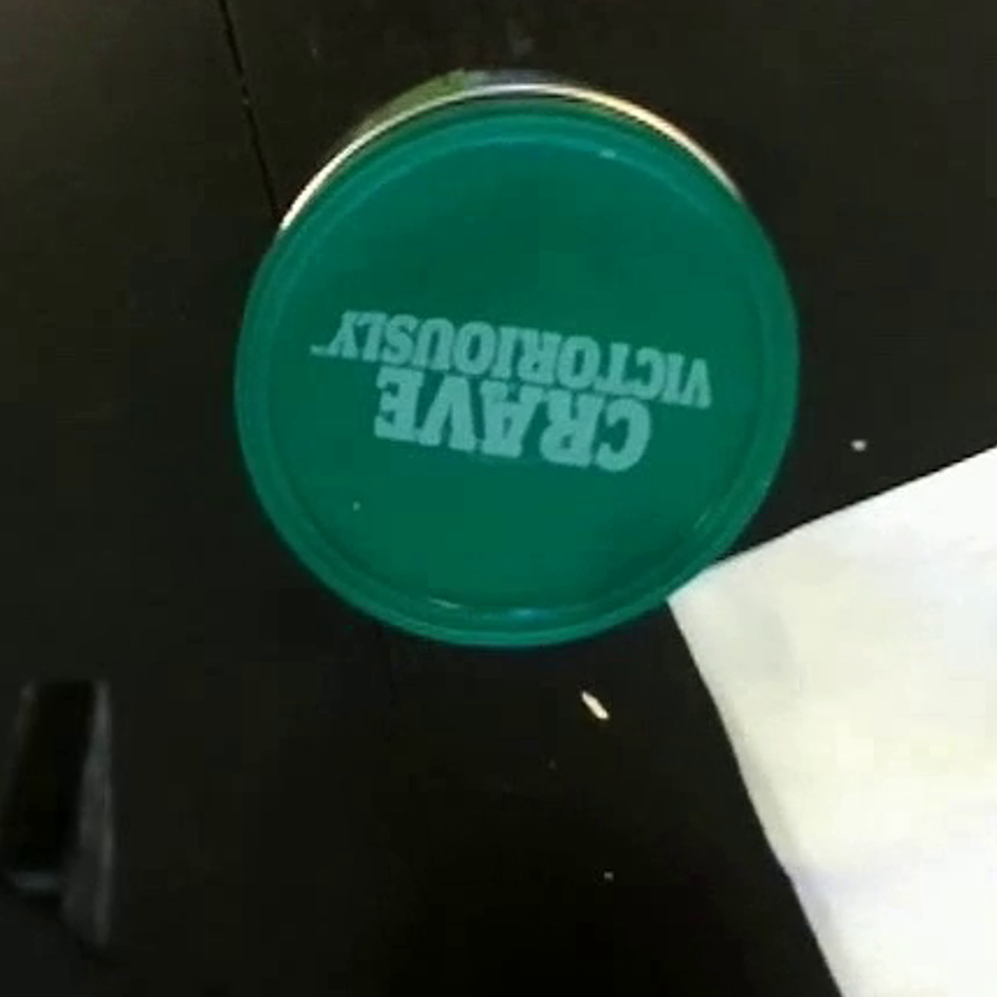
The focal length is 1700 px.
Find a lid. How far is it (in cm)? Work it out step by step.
Position in the image: (514, 368)
Endpoints: (391, 623), (647, 112)
Span in pixels = √((647 - 391)² + (623 - 112)²) = 572 px
Physical span ≈ 9.0 cm
Depth = focal length × physical span / span in pixels = 1700 × 9.0 / 572 = 26.7 cm
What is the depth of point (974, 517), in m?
0.343
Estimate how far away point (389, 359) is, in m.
0.270
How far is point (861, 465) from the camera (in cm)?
34.2
